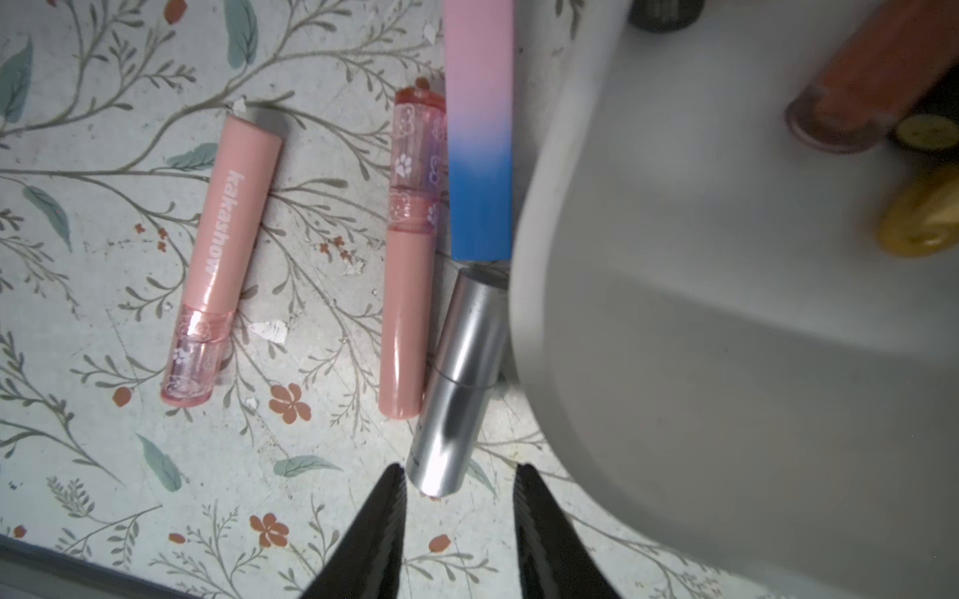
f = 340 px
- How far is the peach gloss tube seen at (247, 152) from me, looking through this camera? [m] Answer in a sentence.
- From the lens, the peach gloss tube seen at (247, 152) is about 0.115m away.
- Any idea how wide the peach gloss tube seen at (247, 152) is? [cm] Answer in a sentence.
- In reality, the peach gloss tube seen at (247, 152) is 2.0cm wide.
